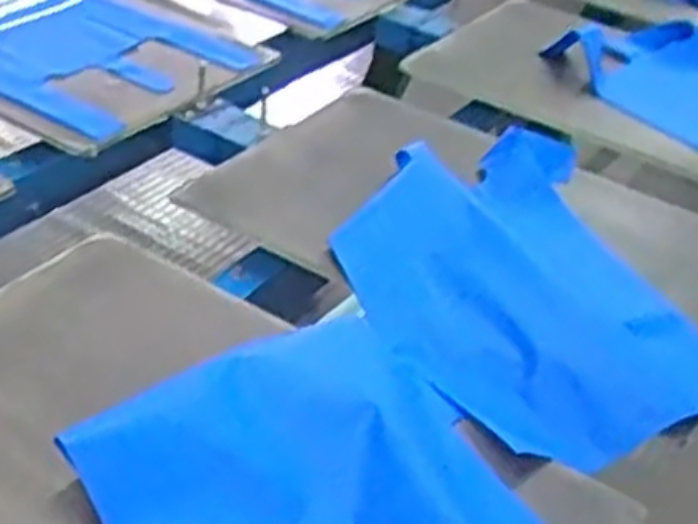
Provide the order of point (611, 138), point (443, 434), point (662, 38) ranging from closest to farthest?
point (443, 434) → point (611, 138) → point (662, 38)

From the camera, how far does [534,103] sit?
160.0cm

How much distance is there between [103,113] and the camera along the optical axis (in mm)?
1359

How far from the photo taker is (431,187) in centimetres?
120.3

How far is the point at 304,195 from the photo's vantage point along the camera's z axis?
4.060 feet

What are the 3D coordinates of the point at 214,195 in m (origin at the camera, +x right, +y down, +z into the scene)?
(-0.152, -0.075, 1.195)

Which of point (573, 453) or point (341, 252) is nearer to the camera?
point (573, 453)

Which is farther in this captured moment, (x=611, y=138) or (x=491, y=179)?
(x=611, y=138)

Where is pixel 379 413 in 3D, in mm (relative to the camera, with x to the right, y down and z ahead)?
(25, 127, 886)

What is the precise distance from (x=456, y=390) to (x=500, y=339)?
77 millimetres

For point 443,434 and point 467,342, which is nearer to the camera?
point 443,434

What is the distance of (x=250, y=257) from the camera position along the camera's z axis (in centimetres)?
120.3

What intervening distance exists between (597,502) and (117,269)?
48.4 cm

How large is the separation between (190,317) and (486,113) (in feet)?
2.614

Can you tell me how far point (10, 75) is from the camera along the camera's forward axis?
1.416 meters

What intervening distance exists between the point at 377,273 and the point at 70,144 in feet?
1.456

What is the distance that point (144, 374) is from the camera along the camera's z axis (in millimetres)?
956

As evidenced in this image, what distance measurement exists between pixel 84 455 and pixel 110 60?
787 millimetres

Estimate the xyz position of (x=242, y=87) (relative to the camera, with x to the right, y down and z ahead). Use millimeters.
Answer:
(-151, -247, 1508)

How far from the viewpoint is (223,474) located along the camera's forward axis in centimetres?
82.7

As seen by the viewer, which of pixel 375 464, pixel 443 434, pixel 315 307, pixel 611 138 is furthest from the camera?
pixel 611 138

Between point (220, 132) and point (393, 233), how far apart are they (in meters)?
0.337

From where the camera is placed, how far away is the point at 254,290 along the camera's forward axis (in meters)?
1.212
